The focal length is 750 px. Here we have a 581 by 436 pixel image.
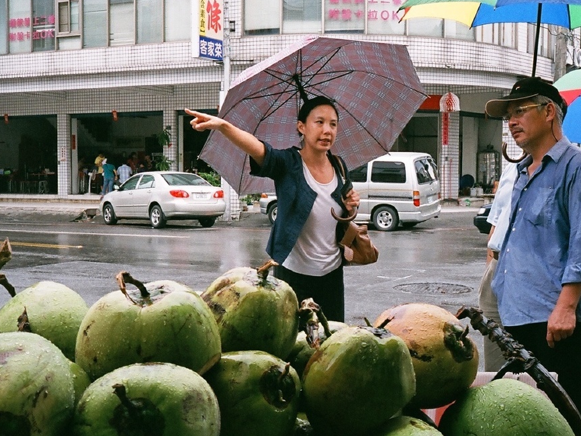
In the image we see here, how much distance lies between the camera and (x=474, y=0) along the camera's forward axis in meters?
3.44

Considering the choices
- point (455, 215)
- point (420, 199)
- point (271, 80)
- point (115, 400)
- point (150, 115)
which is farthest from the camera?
point (150, 115)

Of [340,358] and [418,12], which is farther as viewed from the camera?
[418,12]

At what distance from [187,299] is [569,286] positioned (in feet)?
6.38

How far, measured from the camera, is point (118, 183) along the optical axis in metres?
25.8

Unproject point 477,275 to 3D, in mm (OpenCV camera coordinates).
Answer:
(2736, 844, 10891)

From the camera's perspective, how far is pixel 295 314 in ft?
6.13

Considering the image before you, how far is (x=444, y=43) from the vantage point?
2239 cm

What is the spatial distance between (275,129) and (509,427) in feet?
8.76

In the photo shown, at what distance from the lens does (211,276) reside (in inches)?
413

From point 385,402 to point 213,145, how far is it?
8.33 feet

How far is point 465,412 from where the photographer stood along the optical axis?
1.69m

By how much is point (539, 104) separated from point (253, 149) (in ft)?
4.09

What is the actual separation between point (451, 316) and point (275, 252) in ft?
5.87

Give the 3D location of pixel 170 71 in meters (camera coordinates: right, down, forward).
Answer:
(-3.79, -4.62, 23.88)

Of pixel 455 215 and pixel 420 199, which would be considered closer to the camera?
pixel 420 199

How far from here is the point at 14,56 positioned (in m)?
26.1

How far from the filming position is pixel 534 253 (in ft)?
10.4

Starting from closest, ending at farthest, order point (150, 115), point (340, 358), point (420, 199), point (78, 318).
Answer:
point (340, 358), point (78, 318), point (420, 199), point (150, 115)

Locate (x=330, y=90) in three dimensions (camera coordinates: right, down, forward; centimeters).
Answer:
(22, -69, 405)

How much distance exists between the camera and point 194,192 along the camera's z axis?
62.0 feet

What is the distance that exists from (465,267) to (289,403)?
34.4 ft

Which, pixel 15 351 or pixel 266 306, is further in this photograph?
pixel 266 306
